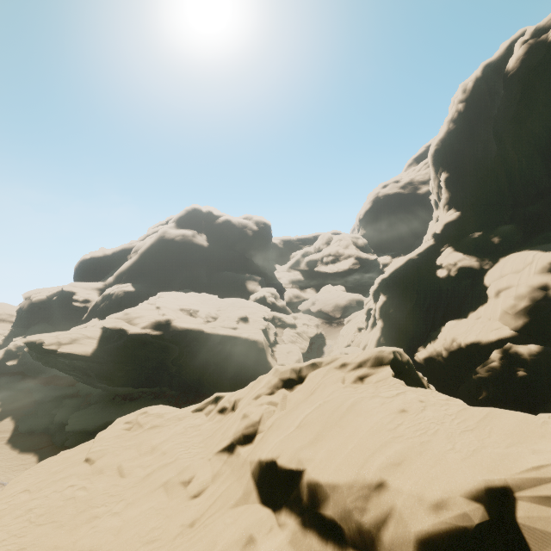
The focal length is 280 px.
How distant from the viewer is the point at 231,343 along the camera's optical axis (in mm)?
40219

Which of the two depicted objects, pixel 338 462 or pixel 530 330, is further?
pixel 530 330

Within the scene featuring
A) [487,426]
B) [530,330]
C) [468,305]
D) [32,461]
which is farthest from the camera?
[32,461]

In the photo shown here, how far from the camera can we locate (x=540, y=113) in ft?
94.6

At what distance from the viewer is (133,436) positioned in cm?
1368

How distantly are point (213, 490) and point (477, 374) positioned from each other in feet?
82.8

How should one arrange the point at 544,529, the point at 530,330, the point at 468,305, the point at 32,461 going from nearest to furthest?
the point at 544,529
the point at 530,330
the point at 468,305
the point at 32,461

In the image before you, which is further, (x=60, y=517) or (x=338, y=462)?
(x=60, y=517)

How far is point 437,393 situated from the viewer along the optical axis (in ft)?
35.9

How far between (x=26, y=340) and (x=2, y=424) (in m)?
18.8

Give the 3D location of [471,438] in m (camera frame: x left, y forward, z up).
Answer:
(-4.82, 6.78, -4.01)

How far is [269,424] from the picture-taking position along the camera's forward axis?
11.3m

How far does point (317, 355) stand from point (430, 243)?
28978 mm

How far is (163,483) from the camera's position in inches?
428

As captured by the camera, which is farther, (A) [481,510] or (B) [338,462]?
(B) [338,462]

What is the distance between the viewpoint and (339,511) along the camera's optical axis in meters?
6.77

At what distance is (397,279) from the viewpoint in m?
37.9

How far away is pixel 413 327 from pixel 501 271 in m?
11.1

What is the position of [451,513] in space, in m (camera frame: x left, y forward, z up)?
(-3.45, 5.40, -4.66)

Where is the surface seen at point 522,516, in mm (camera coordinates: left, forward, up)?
(-4533, 5062, -4438)

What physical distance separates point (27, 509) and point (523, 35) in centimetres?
5443

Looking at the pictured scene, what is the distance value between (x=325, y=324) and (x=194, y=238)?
42974 mm

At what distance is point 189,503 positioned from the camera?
1004 cm
